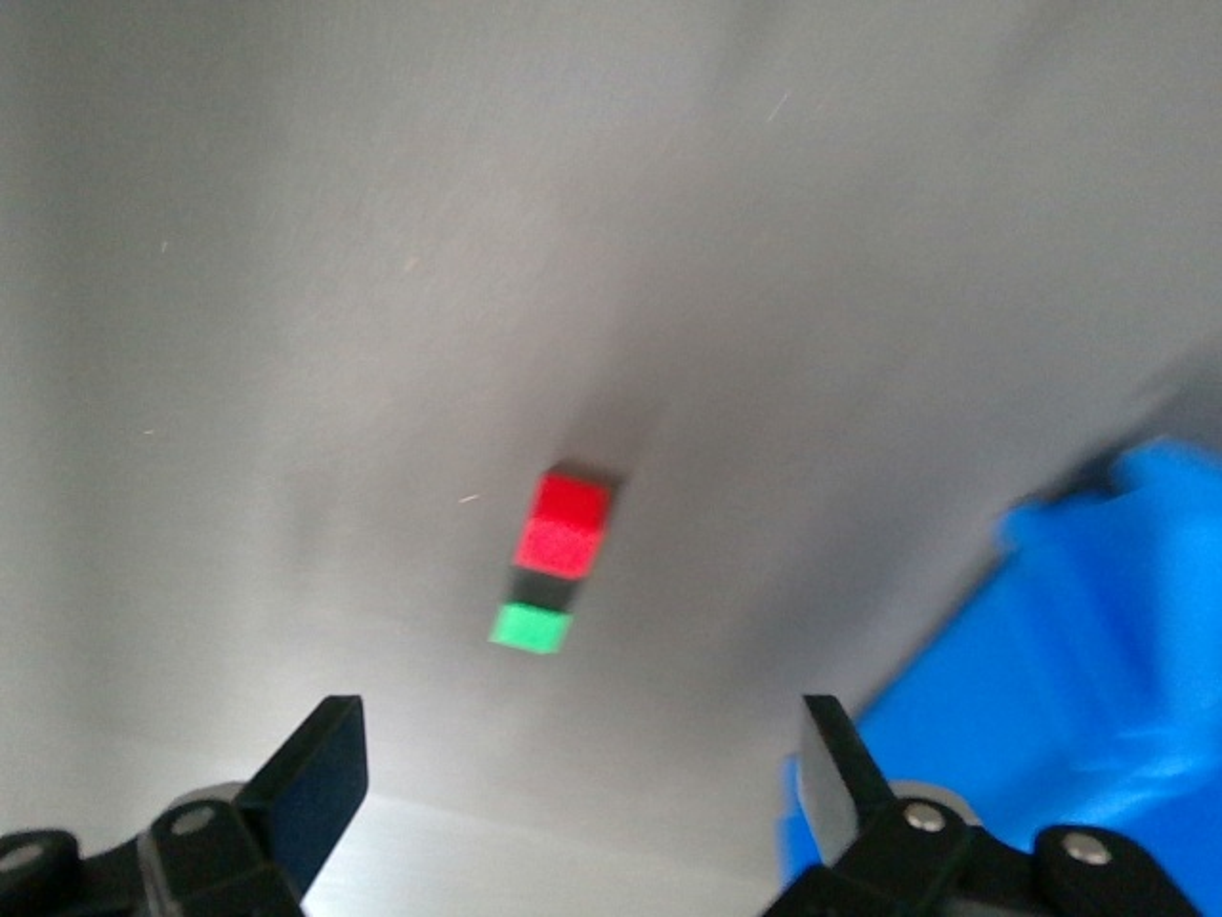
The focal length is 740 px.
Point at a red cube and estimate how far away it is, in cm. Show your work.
Pixel: (566, 524)
Endpoints: (550, 574), (579, 481)
Apparent size = √((579 − 550)² + (574 − 481)²) = 97 px
Actual size ≈ 4.9 cm
Depth = focal length × actual size ÷ apparent size = 740 × 4.9 ÷ 97 = 37.4 cm
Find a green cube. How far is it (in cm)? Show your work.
Pixel: (531, 629)
Endpoints: (497, 620), (564, 636)
Apparent size = √((564 − 497)² + (636 − 620)²) = 69 px
Actual size ≈ 3.8 cm
Depth = focal length × actual size ÷ apparent size = 740 × 3.8 ÷ 69 = 40.8 cm
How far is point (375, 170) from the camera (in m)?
0.292
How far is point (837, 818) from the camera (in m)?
0.120
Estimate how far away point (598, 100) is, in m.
0.273
